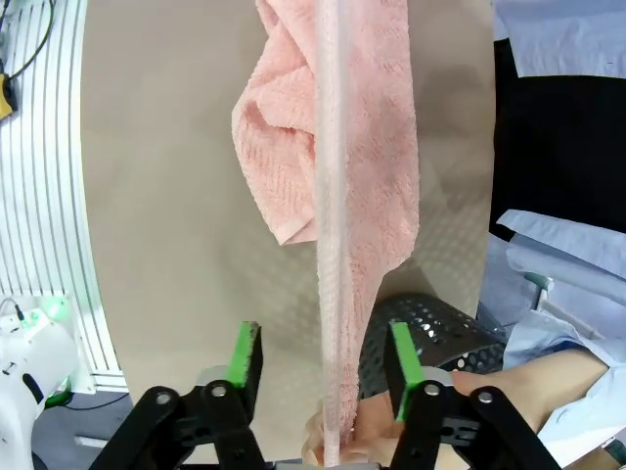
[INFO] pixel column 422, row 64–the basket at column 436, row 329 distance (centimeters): 35
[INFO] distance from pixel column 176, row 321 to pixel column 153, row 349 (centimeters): 7
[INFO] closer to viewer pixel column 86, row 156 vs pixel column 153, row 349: pixel column 86, row 156
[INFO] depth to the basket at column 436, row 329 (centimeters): 38
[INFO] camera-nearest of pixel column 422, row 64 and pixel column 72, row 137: pixel column 422, row 64
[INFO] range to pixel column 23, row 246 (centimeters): 54
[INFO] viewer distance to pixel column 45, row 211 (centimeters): 53
